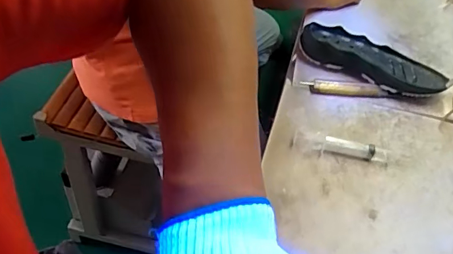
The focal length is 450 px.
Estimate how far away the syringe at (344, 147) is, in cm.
62.8
